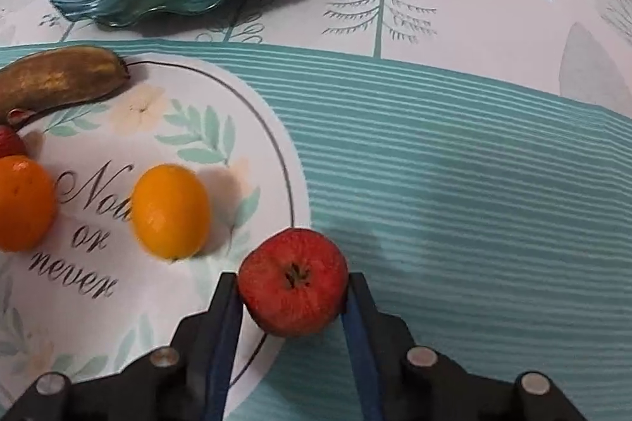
1. In comparison to the rough red fruit at (291, 282), how is the brown banana placed relative to the camera: closer or farther?
farther
2. In the camera's frame, what displacement brings the brown banana at (38, 83) to where the white plate at (80, 305) is? Give left/right, up/down and forward/back. Answer in metres.
right: 0.042, down: 0.107, back: 0.023
3. I need the brown banana at the rough red fruit at (291, 282). Do I move it left or right in the picture?
right
4. If the fingers spread to 0.02 m, is the rough red fruit at (291, 282) narrow enough for them?
No
5. The rough red fruit at (291, 282) is the goal: which vertical direction on screen gets the brown banana there?
down
